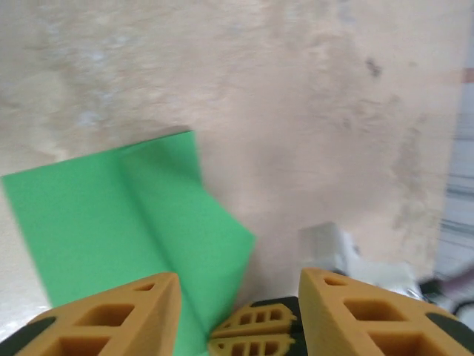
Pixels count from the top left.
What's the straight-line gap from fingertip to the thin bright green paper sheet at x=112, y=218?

Roughly 92 mm.

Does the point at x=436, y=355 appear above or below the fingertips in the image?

Below.

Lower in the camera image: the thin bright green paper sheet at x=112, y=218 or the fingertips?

The fingertips.

